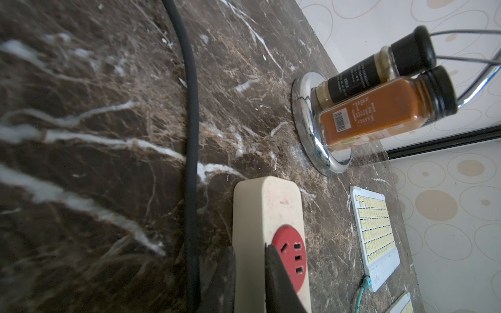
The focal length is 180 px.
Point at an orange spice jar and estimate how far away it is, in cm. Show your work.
Position in the image: (388, 111)
Opposite edges: (379, 85), (394, 135)
Apparent size = sqrt((394 - 379)**2 + (135 - 85)**2) = 52 px
Actual size ~ 4.9 cm
Distance from the camera = focal length * actual size / apparent size = 180 * 4.9 / 52 = 17.0 cm
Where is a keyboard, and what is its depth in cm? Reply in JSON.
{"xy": [381, 259], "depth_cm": 32.1}
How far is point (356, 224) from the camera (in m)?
0.288
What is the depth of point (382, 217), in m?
0.402
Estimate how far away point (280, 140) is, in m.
0.188
